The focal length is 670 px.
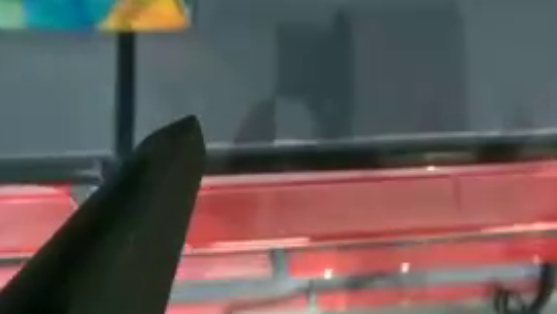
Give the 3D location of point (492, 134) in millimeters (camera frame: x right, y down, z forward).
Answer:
(72, -8, 219)

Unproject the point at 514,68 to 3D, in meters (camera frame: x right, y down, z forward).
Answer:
(0.082, -0.031, 0.225)

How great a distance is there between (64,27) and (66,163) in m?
0.045

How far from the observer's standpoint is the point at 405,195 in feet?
0.750

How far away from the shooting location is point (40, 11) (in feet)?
0.746

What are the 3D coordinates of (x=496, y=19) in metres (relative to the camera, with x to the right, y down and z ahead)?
(0.077, -0.049, 0.231)

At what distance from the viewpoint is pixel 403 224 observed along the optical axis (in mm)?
243

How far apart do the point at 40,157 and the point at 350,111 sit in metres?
0.101

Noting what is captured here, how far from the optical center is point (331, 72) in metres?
0.232

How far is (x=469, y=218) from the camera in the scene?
238mm

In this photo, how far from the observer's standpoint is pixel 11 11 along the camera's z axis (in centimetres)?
22.8

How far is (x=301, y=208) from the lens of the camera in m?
0.236

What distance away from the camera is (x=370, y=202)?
231 millimetres

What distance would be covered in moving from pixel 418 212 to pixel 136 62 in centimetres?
10.9

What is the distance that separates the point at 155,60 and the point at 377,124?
0.256 feet

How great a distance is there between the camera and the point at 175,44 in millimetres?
241
